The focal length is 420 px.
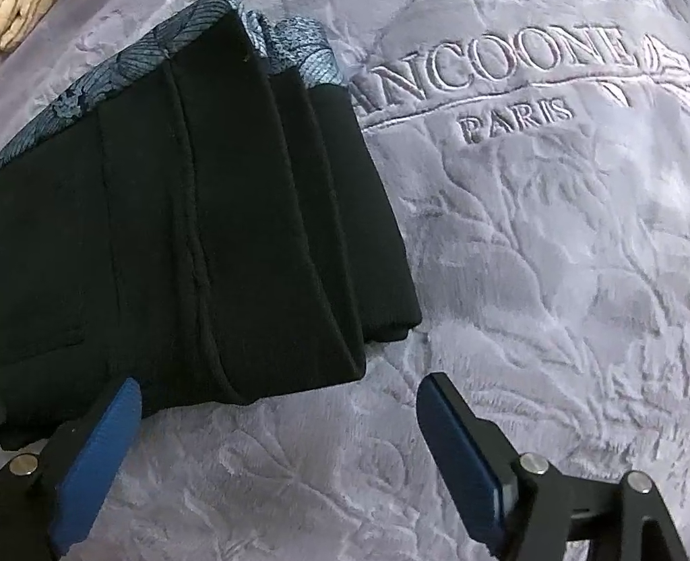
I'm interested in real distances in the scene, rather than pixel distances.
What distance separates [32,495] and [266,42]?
0.653 feet

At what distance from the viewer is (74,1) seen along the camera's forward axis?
0.879ft

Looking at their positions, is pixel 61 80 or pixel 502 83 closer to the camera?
pixel 502 83

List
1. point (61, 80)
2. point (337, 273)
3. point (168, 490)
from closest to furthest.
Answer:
1. point (337, 273)
2. point (168, 490)
3. point (61, 80)

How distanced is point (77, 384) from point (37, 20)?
406 mm

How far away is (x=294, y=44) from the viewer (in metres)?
0.178

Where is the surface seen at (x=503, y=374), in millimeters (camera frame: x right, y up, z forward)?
(64, -37, 154)

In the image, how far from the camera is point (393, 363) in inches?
6.61

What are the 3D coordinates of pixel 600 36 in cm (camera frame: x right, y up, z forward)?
(14.4, 12.6, 16.2)

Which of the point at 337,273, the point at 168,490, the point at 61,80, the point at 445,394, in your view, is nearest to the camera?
the point at 445,394

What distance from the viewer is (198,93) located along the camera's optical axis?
15.8cm

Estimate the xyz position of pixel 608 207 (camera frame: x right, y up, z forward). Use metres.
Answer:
(0.118, 0.030, 0.154)

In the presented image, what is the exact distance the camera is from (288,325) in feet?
0.466

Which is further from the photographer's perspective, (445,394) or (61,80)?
(61,80)

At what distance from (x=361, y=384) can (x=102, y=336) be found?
0.388 feet

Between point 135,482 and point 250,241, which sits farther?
point 135,482

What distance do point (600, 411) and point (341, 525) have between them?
0.121 metres

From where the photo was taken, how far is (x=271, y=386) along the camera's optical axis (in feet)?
0.469

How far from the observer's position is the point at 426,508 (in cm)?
15.4

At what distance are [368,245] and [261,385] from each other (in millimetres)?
66

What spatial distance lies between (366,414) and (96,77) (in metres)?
0.217

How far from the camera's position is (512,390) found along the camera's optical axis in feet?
0.494

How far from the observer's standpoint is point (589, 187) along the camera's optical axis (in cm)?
15.7
